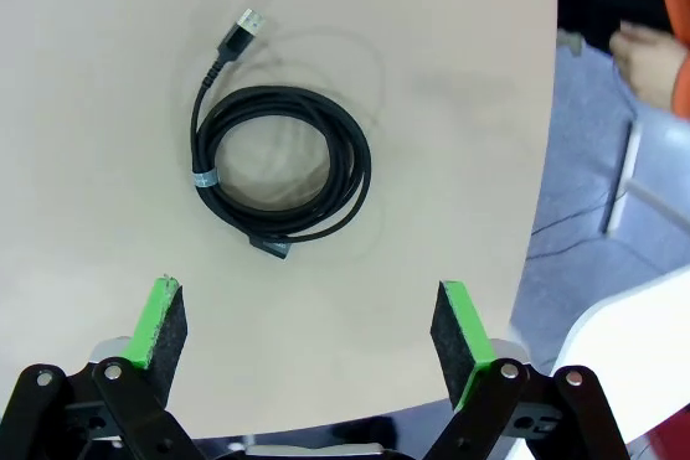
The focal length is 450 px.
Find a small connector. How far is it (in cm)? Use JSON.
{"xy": [245, 30], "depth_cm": 26.5}
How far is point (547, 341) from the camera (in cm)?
180.0
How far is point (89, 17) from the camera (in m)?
0.27
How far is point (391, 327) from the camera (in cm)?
41.2
